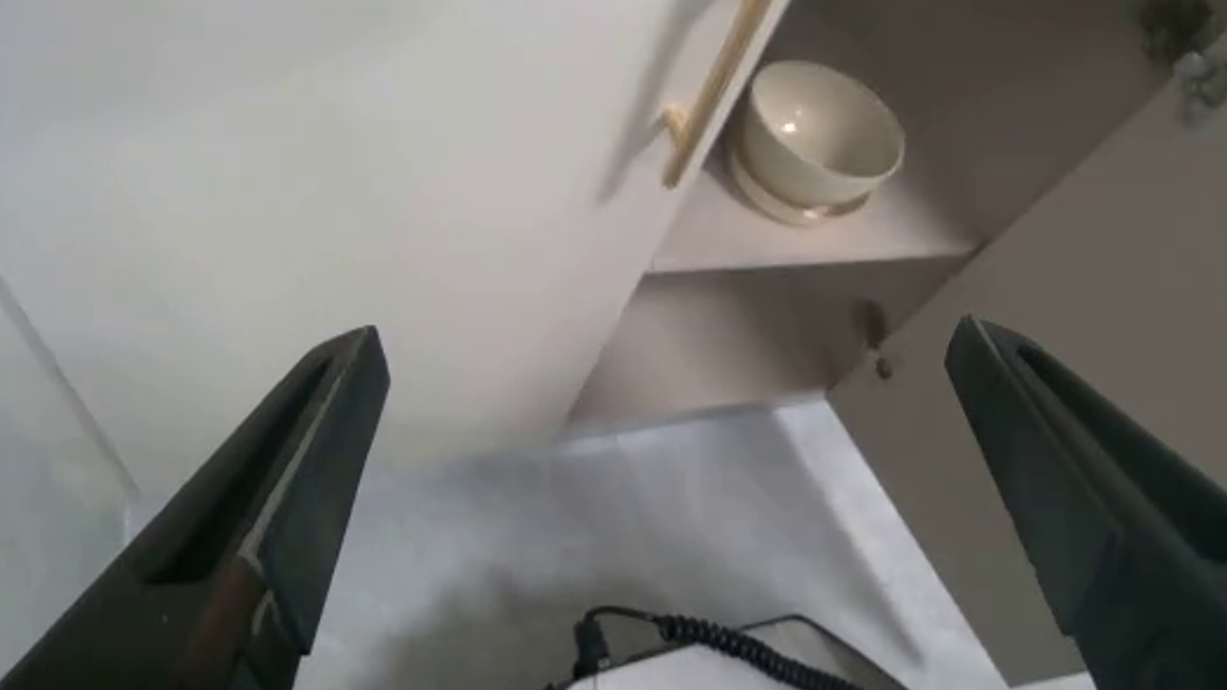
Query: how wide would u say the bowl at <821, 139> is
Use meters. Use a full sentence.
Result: The estimated width of the bowl at <821, 139> is 0.147m.
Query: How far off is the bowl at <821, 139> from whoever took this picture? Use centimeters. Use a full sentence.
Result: The camera is separated from the bowl at <821, 139> by 72.2cm.
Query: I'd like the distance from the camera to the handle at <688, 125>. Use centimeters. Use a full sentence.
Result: The handle at <688, 125> appears at a camera distance of 42.8cm.
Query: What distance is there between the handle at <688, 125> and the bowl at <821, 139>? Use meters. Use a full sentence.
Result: Going straight from the handle at <688, 125> to the bowl at <821, 139> covers 0.343m.
